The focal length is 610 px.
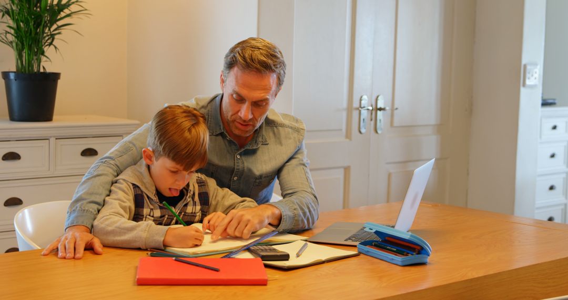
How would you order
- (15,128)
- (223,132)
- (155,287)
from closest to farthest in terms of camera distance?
(155,287), (223,132), (15,128)

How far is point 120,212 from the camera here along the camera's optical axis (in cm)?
149

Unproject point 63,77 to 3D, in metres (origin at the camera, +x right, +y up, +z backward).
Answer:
(-1.22, 0.40, -3.39)

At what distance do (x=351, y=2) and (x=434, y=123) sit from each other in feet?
3.29

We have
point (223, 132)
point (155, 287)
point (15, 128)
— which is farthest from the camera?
point (15, 128)

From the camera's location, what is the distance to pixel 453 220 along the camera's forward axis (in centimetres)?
198

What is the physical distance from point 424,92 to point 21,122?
230 cm

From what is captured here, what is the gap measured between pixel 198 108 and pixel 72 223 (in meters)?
0.62

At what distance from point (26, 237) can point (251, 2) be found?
65.1 inches

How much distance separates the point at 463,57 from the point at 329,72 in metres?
1.09

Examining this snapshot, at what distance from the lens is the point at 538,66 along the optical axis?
145 inches

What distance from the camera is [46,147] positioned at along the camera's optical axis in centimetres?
284

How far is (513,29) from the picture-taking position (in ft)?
12.0

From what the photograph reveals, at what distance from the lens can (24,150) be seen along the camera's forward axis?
2.78 m

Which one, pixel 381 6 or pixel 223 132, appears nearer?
pixel 223 132

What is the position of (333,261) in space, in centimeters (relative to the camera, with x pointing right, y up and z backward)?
(12, -27, -147)

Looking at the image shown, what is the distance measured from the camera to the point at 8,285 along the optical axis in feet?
3.93

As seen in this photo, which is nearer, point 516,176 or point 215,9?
point 215,9

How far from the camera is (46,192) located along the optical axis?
9.37 ft

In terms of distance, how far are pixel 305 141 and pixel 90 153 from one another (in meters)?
1.12

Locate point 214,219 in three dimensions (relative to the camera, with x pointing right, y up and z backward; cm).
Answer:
(-18, -18, -155)

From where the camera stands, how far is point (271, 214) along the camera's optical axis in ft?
5.38

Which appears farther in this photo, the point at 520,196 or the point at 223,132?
the point at 520,196
